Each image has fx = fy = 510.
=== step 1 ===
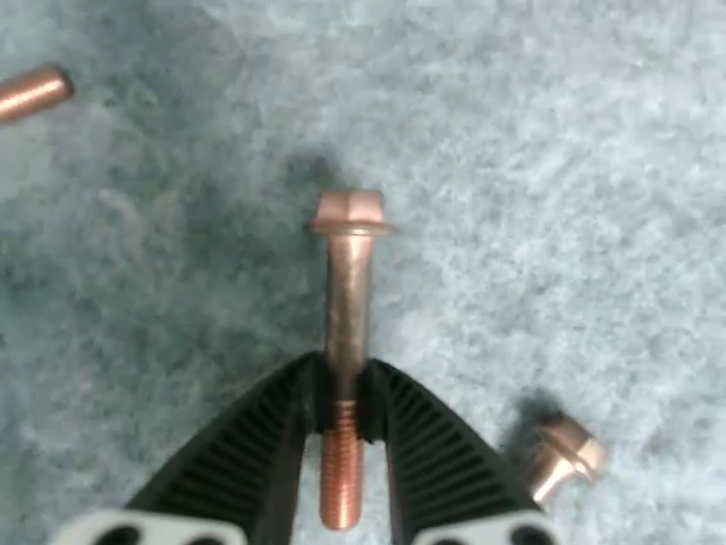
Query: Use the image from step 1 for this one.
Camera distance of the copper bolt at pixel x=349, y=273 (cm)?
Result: 11.1 centimeters.
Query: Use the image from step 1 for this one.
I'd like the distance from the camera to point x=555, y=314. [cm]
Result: 14.5 centimeters.
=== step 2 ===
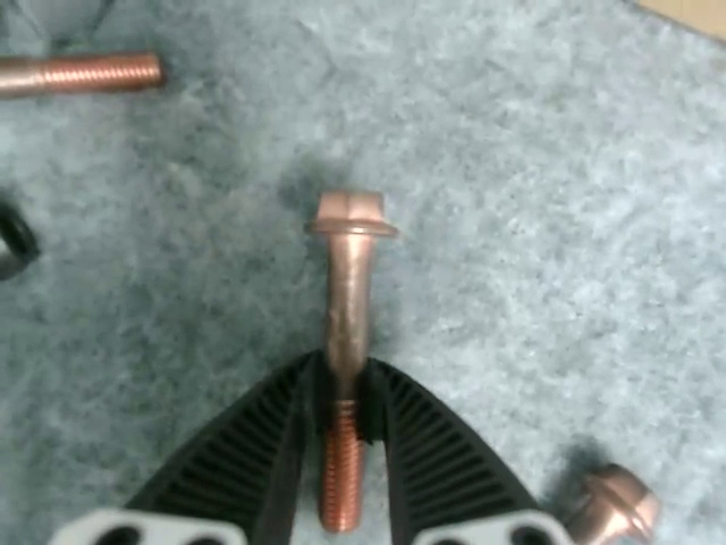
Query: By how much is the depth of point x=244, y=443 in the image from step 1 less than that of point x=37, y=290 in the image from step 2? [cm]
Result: 3.2 centimeters.
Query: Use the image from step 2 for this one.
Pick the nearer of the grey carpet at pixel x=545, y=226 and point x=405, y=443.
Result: Point x=405, y=443.
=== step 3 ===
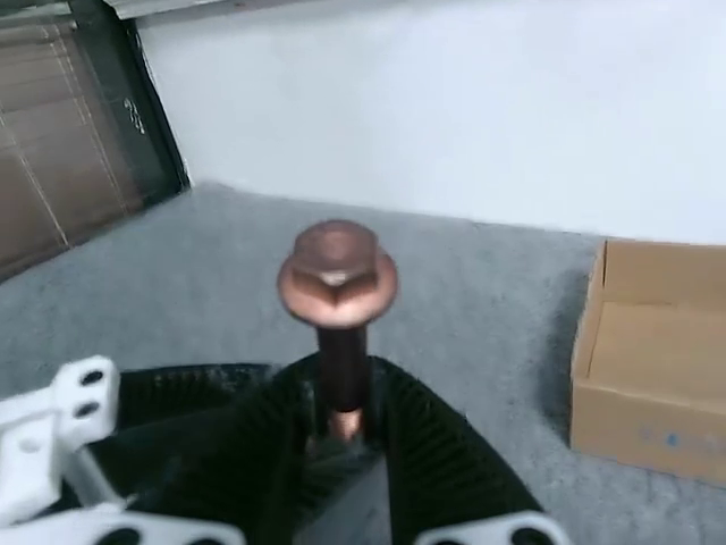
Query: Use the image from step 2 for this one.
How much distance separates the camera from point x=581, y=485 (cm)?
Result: 13.5 centimeters.
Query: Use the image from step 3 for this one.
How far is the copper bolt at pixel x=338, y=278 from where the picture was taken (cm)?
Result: 8.5 centimeters.
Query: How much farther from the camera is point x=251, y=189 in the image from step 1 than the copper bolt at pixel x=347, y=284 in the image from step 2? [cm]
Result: 2.7 centimeters.
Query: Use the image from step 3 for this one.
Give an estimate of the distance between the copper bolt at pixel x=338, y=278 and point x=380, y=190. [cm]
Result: 50.7 centimeters.
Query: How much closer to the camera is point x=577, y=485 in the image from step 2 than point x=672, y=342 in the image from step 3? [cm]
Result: 19.9 centimeters.
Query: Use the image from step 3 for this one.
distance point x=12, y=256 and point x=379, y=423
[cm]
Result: 67.4 centimeters.
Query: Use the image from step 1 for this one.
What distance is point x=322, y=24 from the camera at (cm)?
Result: 14.5 centimeters.
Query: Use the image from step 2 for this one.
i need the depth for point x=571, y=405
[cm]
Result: 13.8 centimeters.
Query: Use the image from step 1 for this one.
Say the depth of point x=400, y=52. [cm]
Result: 14.6 centimeters.
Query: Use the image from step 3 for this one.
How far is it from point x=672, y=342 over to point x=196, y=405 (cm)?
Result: 30.9 centimeters.
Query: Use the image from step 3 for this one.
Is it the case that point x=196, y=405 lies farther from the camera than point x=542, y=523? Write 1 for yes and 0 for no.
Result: 1
